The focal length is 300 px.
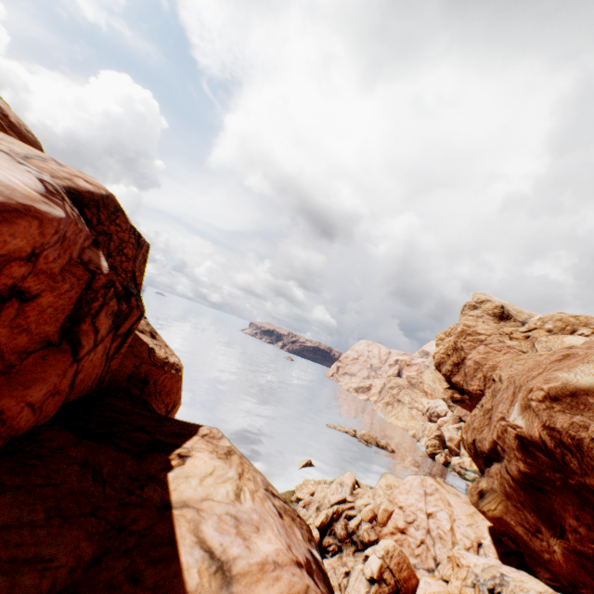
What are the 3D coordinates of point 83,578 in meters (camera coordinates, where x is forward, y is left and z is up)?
(5.43, 3.91, -5.15)

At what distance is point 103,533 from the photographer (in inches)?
249

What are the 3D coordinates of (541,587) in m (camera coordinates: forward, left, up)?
(18.83, -15.50, -18.39)

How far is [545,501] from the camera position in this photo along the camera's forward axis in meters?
18.0

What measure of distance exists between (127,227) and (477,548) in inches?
1360

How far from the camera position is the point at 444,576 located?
79.1 ft

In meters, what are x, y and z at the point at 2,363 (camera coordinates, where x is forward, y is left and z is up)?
(6.97, 6.92, -1.56)

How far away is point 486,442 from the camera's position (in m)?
22.7

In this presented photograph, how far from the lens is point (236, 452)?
423 inches

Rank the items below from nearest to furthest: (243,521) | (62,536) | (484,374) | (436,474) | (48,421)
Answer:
(62,536), (243,521), (48,421), (484,374), (436,474)

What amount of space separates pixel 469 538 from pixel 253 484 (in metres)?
26.3

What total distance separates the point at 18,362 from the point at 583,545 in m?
27.8

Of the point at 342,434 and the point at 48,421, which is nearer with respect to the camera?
the point at 48,421

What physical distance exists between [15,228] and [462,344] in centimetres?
6413

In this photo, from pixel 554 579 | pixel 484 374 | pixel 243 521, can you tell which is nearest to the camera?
pixel 243 521

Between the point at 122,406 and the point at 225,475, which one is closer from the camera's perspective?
the point at 225,475

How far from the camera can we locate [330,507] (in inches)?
1261

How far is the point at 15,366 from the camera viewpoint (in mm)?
7344

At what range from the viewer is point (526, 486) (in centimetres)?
1861

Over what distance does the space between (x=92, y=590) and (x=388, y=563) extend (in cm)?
2766

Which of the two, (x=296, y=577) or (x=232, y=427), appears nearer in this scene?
(x=296, y=577)

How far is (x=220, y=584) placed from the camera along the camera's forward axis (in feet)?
20.8

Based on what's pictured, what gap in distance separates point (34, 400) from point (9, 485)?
6.97 ft
